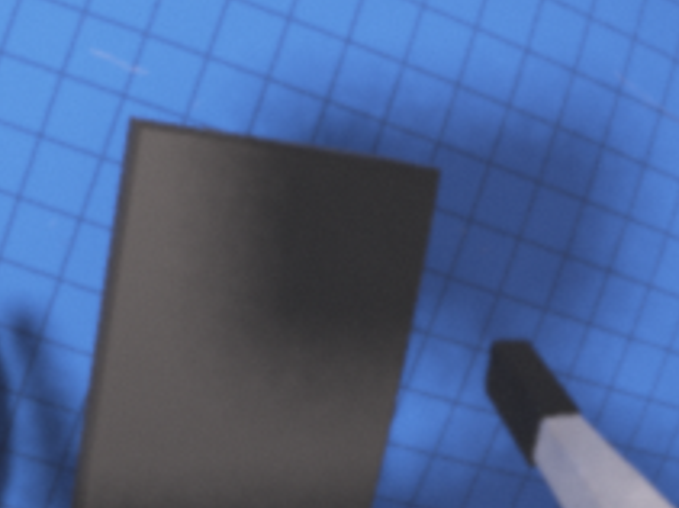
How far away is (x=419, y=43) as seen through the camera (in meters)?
0.222

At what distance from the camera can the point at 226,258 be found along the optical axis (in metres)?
0.177

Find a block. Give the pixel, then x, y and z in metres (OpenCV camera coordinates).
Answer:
(239, 393), at (-0.020, 0.029, 0.182)

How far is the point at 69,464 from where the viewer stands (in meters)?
0.218

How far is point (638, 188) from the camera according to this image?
9.71 inches

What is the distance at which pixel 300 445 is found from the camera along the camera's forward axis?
18.8 centimetres

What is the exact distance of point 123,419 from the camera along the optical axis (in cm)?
17.7

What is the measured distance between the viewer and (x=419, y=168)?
0.185m

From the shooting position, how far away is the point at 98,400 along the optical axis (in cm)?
17.5
